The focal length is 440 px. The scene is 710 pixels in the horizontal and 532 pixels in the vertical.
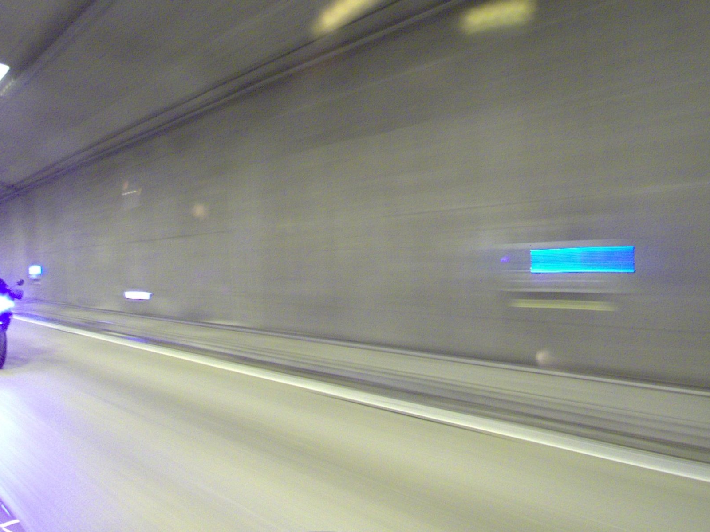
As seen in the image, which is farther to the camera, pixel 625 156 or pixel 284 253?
pixel 284 253

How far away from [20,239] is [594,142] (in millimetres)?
22488

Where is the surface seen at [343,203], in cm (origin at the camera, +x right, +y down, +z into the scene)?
(-20, -101, 727)

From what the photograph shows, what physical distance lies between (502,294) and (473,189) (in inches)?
54.7

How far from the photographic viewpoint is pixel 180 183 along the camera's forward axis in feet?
33.8

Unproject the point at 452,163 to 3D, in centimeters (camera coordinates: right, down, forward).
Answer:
(130, -135, 608)

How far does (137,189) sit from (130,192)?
361 mm

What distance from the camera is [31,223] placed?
17.8 meters

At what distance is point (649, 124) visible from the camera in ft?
15.8

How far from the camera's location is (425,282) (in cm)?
644

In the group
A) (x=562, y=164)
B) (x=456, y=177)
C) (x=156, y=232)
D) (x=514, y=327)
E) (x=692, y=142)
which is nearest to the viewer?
(x=692, y=142)

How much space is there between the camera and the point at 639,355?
4931 mm

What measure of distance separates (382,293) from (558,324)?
8.09ft

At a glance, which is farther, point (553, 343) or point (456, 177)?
point (456, 177)

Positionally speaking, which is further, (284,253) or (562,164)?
(284,253)

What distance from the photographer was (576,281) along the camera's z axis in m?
5.16

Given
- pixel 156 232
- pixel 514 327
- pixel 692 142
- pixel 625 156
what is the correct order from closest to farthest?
1. pixel 692 142
2. pixel 625 156
3. pixel 514 327
4. pixel 156 232

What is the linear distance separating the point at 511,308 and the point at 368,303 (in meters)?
2.21

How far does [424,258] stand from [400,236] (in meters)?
0.49

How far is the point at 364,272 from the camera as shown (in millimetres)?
7085

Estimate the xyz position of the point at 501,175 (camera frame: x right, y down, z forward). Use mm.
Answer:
(1842, -1113, 5726)

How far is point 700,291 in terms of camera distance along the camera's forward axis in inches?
182

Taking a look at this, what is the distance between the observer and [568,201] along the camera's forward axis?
5.29 meters
